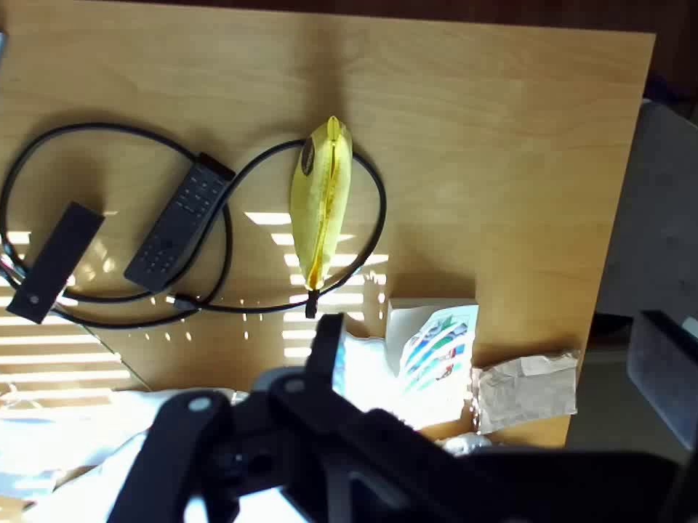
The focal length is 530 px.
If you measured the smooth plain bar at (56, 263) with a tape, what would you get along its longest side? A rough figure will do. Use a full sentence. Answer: The physical length of the smooth plain bar at (56, 263) comes to roughly 141 millimeters.
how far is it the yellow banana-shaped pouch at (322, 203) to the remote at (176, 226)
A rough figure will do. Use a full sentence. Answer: The distance from the yellow banana-shaped pouch at (322, 203) to the remote at (176, 226) is 177 millimeters.
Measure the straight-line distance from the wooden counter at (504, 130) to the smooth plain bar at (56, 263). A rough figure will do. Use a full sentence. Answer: A straight line from the wooden counter at (504, 130) to the smooth plain bar at (56, 263) would be 551 millimeters long.
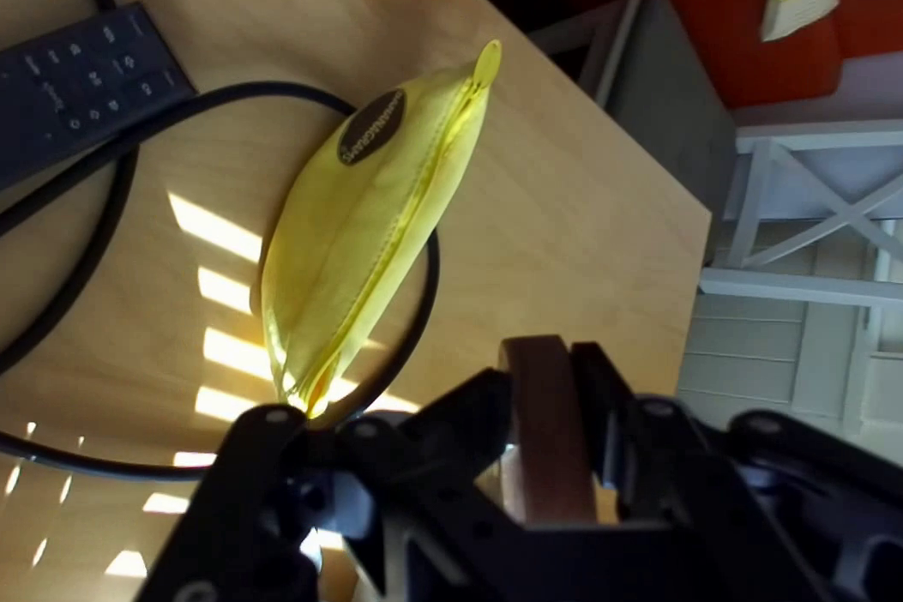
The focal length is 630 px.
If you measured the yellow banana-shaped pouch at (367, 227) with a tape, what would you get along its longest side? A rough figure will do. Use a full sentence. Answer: The physical length of the yellow banana-shaped pouch at (367, 227) comes to roughly 185 millimeters.
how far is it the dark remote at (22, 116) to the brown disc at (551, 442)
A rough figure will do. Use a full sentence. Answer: The distance from the dark remote at (22, 116) to the brown disc at (551, 442) is 239 millimeters.
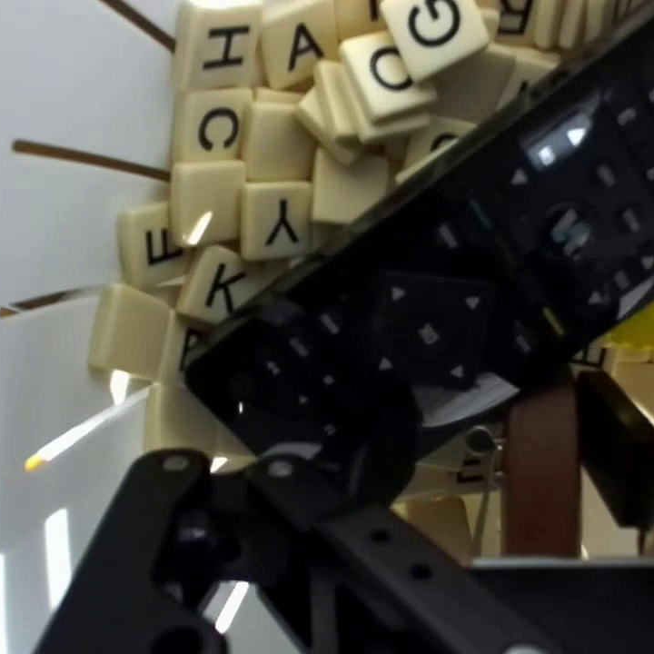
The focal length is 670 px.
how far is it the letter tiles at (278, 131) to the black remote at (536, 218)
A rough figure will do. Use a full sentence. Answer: The distance from the letter tiles at (278, 131) to the black remote at (536, 218) is 64 millimeters.
